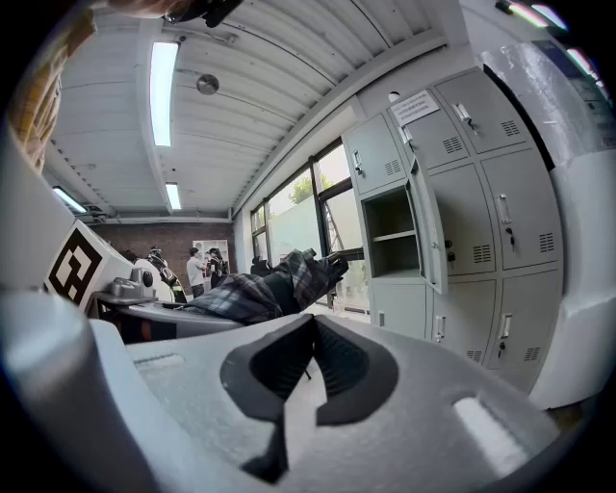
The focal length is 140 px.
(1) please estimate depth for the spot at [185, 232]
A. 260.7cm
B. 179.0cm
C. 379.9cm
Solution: C.
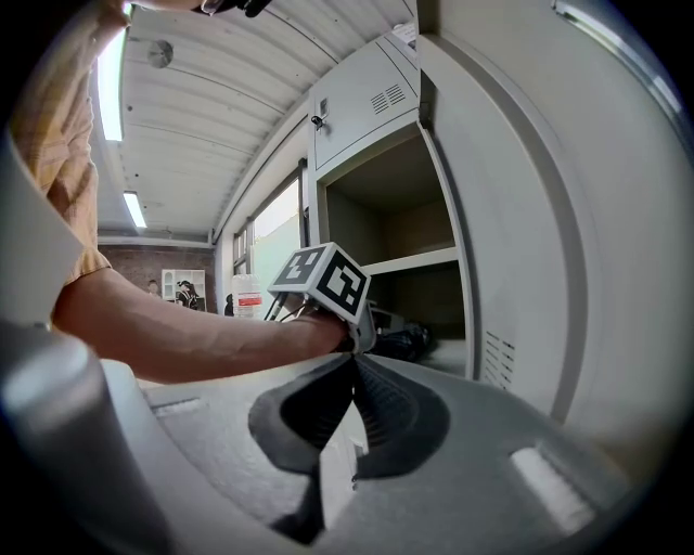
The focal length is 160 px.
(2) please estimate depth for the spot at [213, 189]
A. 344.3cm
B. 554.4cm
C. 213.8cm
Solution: C.
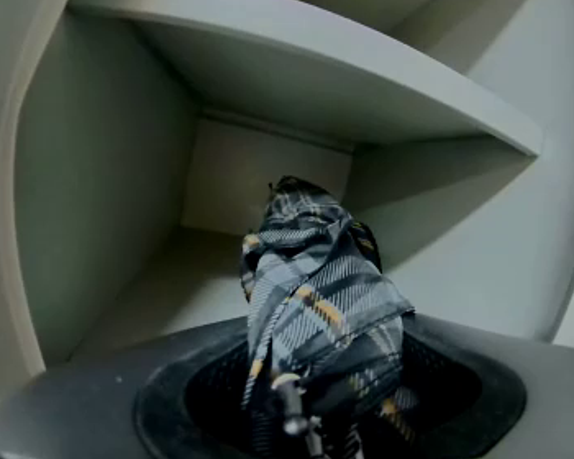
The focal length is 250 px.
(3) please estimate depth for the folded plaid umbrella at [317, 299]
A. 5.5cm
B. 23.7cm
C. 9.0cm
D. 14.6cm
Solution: C.
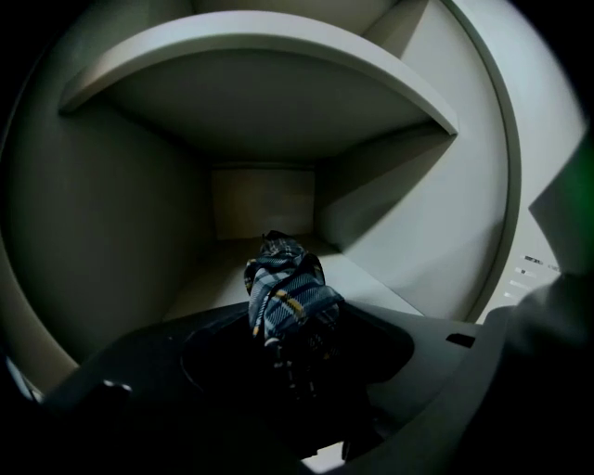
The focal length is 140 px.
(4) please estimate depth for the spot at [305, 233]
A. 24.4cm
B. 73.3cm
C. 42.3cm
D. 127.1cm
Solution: C.
